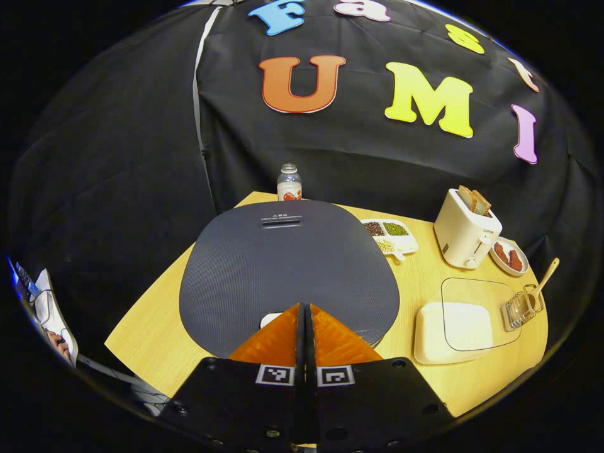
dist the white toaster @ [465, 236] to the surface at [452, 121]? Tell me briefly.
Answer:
Approximately 461 millimeters.
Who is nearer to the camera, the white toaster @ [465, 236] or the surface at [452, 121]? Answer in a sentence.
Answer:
The white toaster @ [465, 236] is nearer the lens.
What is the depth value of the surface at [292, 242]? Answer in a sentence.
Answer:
It's 208 millimeters away.
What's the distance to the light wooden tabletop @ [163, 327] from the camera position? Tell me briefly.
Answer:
About 260 millimeters.
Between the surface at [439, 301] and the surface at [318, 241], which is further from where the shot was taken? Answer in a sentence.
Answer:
It's the surface at [439, 301].
